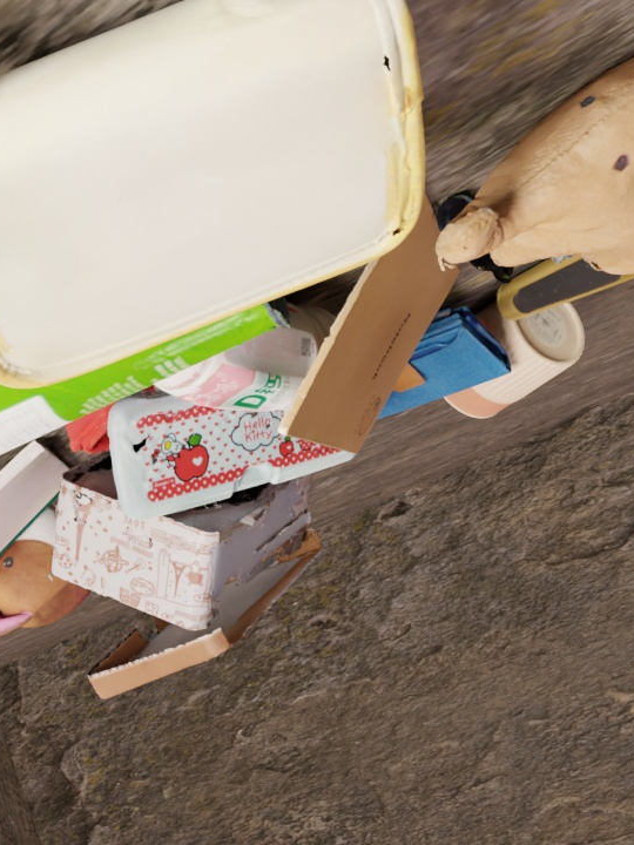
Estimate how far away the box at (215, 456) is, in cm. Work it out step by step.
Edges: (122, 509), (352, 452)
True size ≈ 16.2 cm
Size in pixels = √((352 − 122)² + (509 − 452)²) = 237 px
Focal length ≈ 1080 px
Distance from the camera = focal length × true size ÷ size in pixels = 1080 × 16.2 ÷ 237 = 73.8 cm
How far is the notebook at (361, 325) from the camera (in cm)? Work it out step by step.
Edges: (428, 199), (293, 437)
True size ≈ 16.4 cm
Size in pixels = √((428 − 293)² + (437 − 199)²) = 274 px
Distance from the camera = focal length × true size ÷ size in pixels = 1080 × 16.4 ÷ 274 = 64.6 cm
